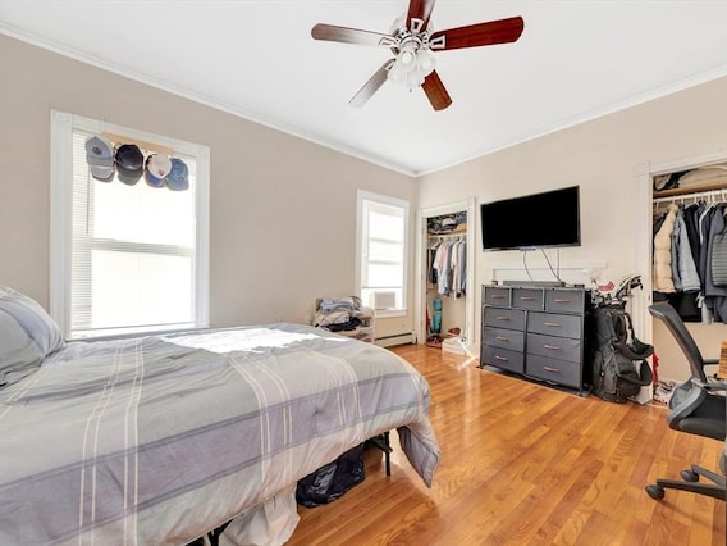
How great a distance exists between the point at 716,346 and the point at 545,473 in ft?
7.83

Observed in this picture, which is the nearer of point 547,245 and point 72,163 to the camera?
point 72,163

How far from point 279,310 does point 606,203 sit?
3.39 metres

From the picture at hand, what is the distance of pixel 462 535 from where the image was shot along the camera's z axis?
1236mm

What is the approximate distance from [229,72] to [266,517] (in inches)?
113

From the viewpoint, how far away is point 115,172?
2345 mm

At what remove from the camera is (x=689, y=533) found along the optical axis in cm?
125

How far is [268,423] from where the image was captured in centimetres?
105

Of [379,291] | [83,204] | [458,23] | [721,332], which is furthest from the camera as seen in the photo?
[379,291]

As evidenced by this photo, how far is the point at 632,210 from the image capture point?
2.71 m

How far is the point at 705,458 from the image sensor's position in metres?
1.78

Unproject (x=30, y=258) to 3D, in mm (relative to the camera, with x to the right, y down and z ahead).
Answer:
(-2285, -100, 2019)

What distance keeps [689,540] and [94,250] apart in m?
3.76

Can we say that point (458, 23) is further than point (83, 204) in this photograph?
No

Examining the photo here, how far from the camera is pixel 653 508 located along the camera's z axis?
1389mm

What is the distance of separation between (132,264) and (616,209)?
14.1ft

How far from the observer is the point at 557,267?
319 cm

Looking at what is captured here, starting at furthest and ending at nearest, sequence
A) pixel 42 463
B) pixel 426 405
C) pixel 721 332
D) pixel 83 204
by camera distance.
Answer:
pixel 721 332, pixel 83 204, pixel 426 405, pixel 42 463

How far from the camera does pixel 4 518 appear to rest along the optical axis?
0.62 metres

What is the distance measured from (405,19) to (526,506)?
8.10 ft

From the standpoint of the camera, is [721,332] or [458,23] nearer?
[458,23]

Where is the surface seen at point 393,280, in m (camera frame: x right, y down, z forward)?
(0.44, 0.11, 4.43)

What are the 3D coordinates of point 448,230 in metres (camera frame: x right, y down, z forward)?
(1.27, -0.64, 4.49)
